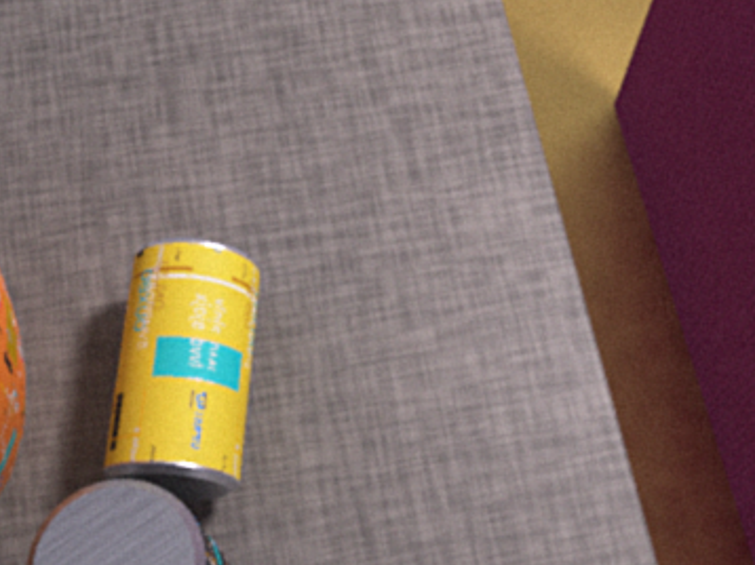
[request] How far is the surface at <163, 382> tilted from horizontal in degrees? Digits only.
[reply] 5
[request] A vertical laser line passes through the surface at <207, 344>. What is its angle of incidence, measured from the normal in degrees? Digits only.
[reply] 28
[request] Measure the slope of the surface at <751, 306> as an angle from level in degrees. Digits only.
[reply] 90
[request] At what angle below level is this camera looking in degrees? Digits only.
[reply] 66
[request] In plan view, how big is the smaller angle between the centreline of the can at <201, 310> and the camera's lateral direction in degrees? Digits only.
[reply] 87
